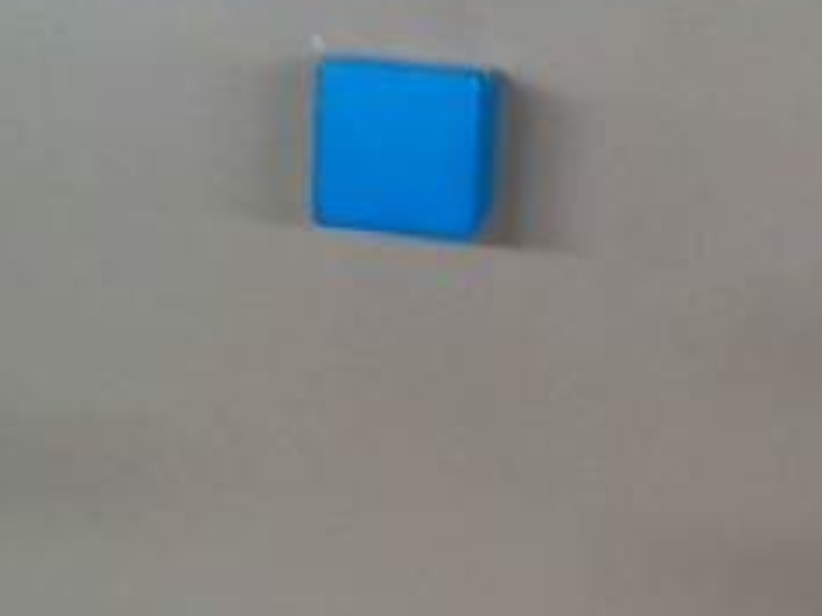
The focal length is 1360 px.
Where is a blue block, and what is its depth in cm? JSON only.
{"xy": [407, 134], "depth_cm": 41.0}
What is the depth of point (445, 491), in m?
0.484
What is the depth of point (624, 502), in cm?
48.3
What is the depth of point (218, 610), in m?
0.499
